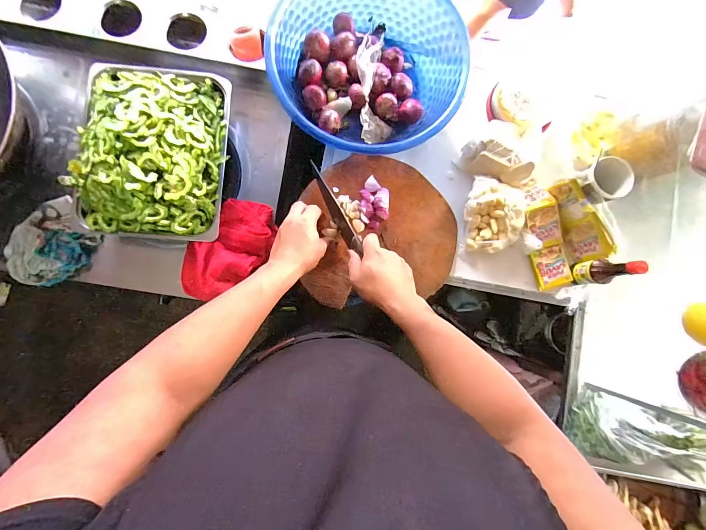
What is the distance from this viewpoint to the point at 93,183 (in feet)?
1.775

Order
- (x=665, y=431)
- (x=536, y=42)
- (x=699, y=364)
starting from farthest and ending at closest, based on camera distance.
(x=536, y=42) → (x=665, y=431) → (x=699, y=364)

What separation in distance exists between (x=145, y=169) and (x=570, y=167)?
2.727ft

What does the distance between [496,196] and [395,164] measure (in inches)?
8.05

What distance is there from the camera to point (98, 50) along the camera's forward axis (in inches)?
26.47

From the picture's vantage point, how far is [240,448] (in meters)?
0.232

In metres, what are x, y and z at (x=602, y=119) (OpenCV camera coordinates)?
(0.499, -0.290, 0.660)

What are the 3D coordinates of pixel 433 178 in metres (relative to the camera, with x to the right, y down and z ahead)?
(0.172, -0.184, 0.700)

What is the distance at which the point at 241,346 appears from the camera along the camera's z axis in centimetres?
44.8

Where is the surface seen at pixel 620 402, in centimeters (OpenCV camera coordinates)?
(52.7, 27.1, 64.8)

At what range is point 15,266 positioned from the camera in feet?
2.042

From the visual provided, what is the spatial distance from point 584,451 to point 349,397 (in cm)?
61.9

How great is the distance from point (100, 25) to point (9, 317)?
1.561 m

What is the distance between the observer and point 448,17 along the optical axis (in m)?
0.606

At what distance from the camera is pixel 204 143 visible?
0.586 m

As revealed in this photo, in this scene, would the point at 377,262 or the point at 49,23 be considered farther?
the point at 49,23

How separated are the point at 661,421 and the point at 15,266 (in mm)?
1257

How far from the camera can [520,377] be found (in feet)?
2.839

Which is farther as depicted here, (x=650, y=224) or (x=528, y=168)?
(x=650, y=224)

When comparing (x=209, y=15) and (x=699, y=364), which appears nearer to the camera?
(x=699, y=364)

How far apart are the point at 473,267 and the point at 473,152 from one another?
0.232 m

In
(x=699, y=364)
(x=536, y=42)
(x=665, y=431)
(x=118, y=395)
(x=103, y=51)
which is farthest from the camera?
(x=536, y=42)

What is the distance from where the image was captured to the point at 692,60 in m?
1.196
